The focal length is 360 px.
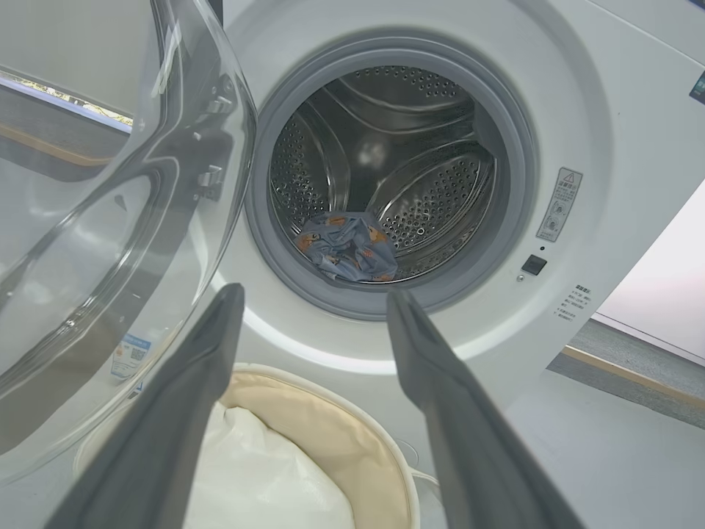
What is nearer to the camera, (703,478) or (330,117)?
(330,117)

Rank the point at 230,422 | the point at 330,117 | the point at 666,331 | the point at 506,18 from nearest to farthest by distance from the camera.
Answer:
the point at 506,18 < the point at 230,422 < the point at 330,117 < the point at 666,331

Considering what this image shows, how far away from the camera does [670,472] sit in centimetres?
102.5

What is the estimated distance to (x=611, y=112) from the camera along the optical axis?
35.2cm

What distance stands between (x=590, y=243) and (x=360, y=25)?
0.34 meters

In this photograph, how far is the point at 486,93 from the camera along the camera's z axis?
357 mm

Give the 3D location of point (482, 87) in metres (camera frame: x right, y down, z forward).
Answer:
(0.127, -0.174, 0.355)

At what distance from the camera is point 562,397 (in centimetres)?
111.9

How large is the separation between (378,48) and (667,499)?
1.25 meters

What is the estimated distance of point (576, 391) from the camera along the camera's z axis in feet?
3.81

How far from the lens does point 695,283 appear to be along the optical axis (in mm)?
1449

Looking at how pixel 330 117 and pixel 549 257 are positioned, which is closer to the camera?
pixel 549 257

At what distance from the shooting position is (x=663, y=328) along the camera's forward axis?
154.9 centimetres

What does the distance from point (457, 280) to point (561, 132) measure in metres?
0.20

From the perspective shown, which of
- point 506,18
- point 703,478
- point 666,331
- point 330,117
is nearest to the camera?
point 506,18

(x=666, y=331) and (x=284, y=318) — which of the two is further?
(x=666, y=331)

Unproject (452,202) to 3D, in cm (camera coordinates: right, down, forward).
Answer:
(20.5, -13.0, 76.0)

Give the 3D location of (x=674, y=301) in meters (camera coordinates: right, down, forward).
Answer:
(1.287, 0.148, 1.493)

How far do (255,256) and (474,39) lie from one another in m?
0.34

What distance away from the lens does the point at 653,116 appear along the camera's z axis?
0.35 metres

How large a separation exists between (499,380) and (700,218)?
4.534 ft

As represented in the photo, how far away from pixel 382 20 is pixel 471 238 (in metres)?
0.27

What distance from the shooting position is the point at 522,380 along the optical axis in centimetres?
51.1
